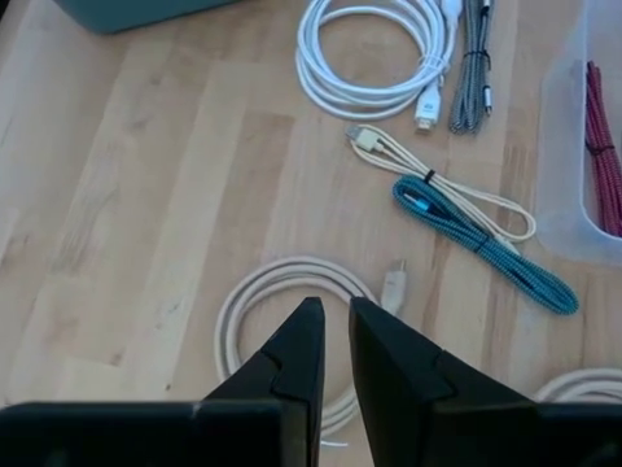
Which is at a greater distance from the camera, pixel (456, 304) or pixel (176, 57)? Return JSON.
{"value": "pixel (176, 57)"}
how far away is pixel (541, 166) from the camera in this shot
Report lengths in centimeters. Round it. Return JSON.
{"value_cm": 36}
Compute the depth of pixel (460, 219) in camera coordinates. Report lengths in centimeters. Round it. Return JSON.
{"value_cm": 34}
